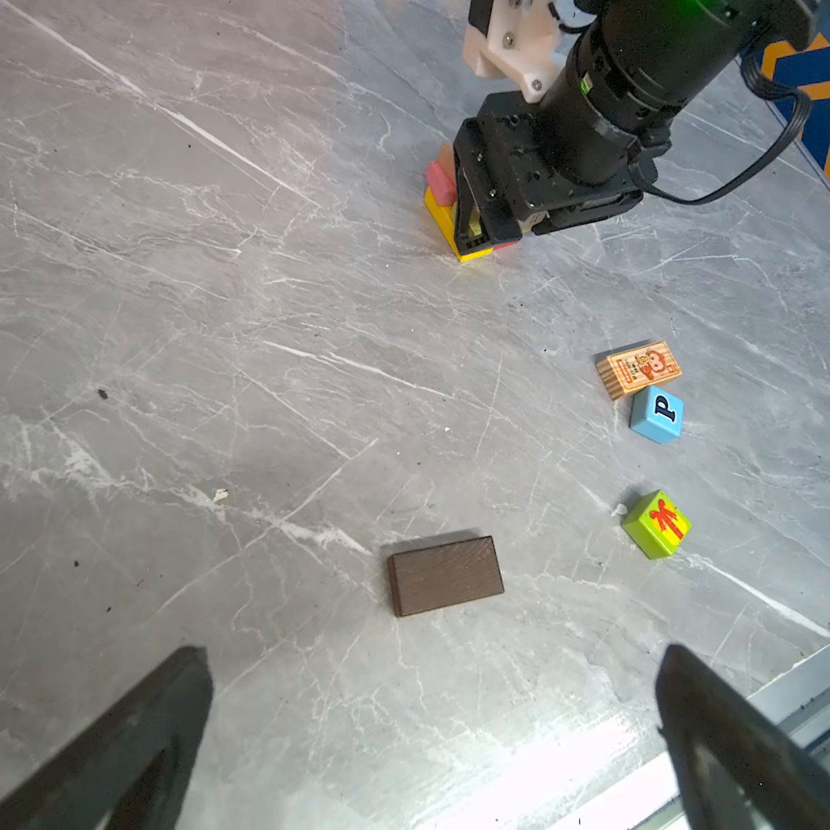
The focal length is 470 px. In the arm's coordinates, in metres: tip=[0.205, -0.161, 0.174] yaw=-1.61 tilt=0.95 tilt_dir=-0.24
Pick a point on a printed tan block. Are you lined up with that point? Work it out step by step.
Printed tan block: at (639, 369)
Going straight down, the gripper lands at: (341, 661)
Offset right in the image ≈ 0.203 m
Offset up in the image ≈ 0.178 m
Image right, in the arm's axes = (cos(yaw), sin(yaw)) = (cos(-1.61), sin(-1.61)) = (-0.039, -0.999)
Image up, in the arm's axes = (-sin(yaw), cos(yaw)) = (0.999, -0.039)
Move = offset right × image right + offset up × image up = 0.203 × (-0.039, -0.999) + 0.178 × (0.999, -0.039) = (0.170, -0.210) m
Target = tip + move = (0.205, -0.161) + (0.170, -0.210) = (0.375, -0.371) m
Length of the move = √(0.170² + (-0.210)²) = 0.270 m
Lined up (within 0.02 m)? 0.270 ≥ 0.02, so no
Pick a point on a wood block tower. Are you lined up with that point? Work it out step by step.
Wood block tower: at (444, 218)
Going straight down, the gripper lands at: (341, 661)
Offset right in the image ≈ 0.055 m
Offset up in the image ≈ 0.283 m
Image right, in the arm's axes = (cos(yaw), sin(yaw)) = (cos(-1.61), sin(-1.61)) = (-0.039, -0.999)
Image up, in the arm's axes = (-sin(yaw), cos(yaw)) = (0.999, -0.039)
Move = offset right × image right + offset up × image up = 0.055 × (-0.039, -0.999) + 0.283 × (0.999, -0.039) = (0.281, -0.066) m
Target = tip + move = (0.205, -0.161) + (0.281, -0.066) = (0.486, -0.227) m
Length of the move = √(0.281² + (-0.066)²) = 0.289 m
Lined up (within 0.02 m)? 0.289 ≥ 0.02, so no
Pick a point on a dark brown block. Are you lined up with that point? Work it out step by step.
Dark brown block: at (445, 575)
Going straight down, the gripper lands at: (341, 661)
Offset right in the image ≈ 0.051 m
Offset up in the image ≈ 0.039 m
Image right, in the arm's axes = (cos(yaw), sin(yaw)) = (cos(-1.61), sin(-1.61)) = (-0.039, -0.999)
Image up, in the arm's axes = (-sin(yaw), cos(yaw)) = (0.999, -0.039)
Move = offset right × image right + offset up × image up = 0.051 × (-0.039, -0.999) + 0.039 × (0.999, -0.039) = (0.037, -0.052) m
Target = tip + move = (0.205, -0.161) + (0.037, -0.052) = (0.242, -0.213) m
Length of the move = √(0.037² + (-0.052)²) = 0.064 m
Lined up (within 0.02 m)? 0.064 ≥ 0.02, so no
